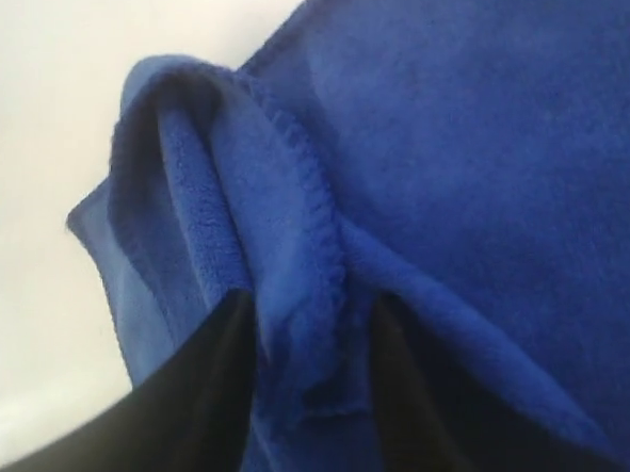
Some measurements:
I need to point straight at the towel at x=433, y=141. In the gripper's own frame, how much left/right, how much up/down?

Right 2.7 cm / up 4.4 cm.

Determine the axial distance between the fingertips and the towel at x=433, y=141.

0.7 cm.

